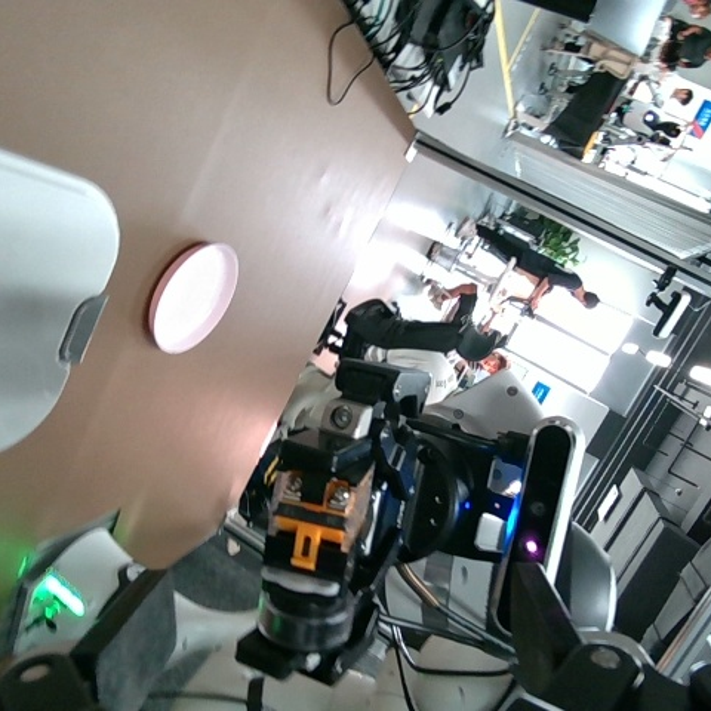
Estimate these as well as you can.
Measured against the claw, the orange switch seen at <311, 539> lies left.
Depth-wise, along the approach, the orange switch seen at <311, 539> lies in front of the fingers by 2.0 inches.
